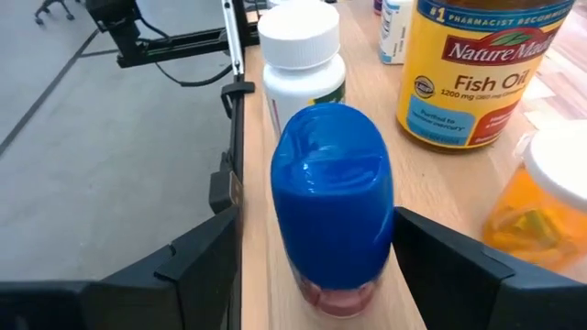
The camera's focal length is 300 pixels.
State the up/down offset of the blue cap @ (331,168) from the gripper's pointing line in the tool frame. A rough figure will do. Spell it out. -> up by one inch
